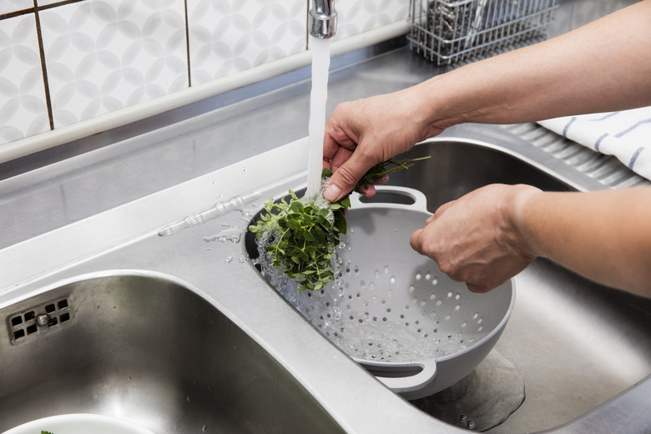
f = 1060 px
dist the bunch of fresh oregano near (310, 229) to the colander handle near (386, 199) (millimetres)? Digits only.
226
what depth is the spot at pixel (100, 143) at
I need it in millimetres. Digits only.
1186
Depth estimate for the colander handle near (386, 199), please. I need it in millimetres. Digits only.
1229
